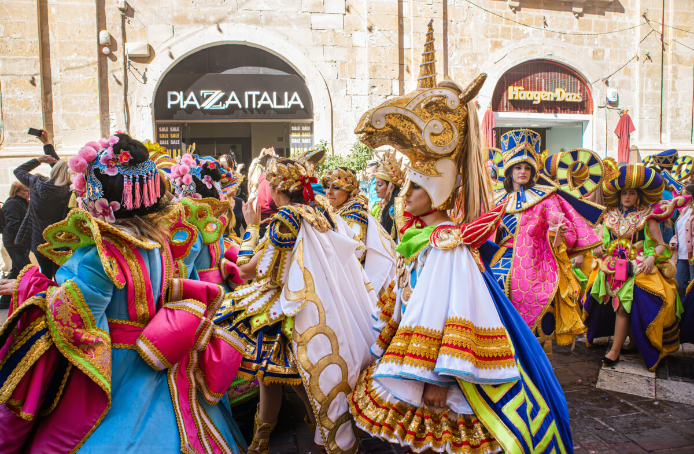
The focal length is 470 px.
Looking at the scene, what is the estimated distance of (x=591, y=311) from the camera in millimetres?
5766

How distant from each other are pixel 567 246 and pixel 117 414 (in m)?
3.96

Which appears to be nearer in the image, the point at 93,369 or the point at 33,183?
the point at 93,369

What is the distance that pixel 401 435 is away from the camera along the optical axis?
86.7 inches

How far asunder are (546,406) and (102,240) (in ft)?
7.20

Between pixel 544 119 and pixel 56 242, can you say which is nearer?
pixel 56 242

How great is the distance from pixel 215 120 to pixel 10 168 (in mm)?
4840

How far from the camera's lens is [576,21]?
14.5 meters

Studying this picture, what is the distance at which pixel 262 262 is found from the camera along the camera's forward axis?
325 cm

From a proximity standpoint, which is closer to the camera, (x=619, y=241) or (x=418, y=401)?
(x=418, y=401)

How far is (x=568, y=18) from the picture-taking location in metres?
14.5

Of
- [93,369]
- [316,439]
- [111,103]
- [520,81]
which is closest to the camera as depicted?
[93,369]

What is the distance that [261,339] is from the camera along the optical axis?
321cm

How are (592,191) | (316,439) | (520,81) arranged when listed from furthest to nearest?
(520,81), (592,191), (316,439)

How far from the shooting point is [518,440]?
206 centimetres

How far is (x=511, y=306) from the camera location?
2.42m

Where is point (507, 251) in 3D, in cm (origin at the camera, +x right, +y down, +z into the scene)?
(154, 23, 452)

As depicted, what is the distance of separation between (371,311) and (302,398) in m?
0.77

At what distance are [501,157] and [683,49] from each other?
13.7 m

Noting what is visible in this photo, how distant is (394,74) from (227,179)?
9126 mm

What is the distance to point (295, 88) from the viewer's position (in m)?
12.9

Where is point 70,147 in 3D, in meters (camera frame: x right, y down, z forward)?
(-6.55, -1.87, 11.20)

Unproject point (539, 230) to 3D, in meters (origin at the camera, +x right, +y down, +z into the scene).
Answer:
(1.78, 0.03, 4.36)
